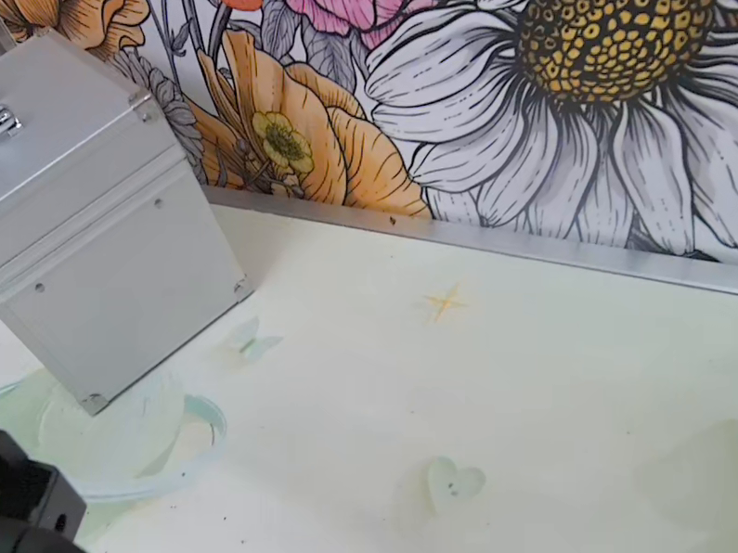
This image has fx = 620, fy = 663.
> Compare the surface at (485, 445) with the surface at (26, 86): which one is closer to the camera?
the surface at (485, 445)
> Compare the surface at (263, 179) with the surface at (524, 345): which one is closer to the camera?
the surface at (524, 345)
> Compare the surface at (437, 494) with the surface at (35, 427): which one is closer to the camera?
the surface at (437, 494)
